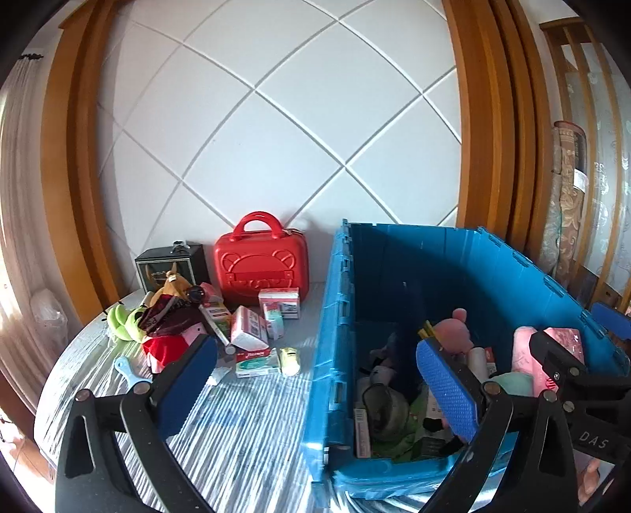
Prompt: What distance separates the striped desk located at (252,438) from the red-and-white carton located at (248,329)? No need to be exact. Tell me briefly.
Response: Estimated: 260 millimeters.

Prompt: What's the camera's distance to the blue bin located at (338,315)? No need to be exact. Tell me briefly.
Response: Roughly 235 millimeters from the viewpoint.

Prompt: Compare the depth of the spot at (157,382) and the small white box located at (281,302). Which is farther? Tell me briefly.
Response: The small white box located at (281,302) lies farther out.

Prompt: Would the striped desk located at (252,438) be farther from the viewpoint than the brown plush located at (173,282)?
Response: nope

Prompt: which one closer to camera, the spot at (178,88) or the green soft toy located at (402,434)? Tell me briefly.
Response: the green soft toy located at (402,434)

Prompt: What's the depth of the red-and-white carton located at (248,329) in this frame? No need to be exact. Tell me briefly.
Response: The red-and-white carton located at (248,329) sits about 552 millimeters away.

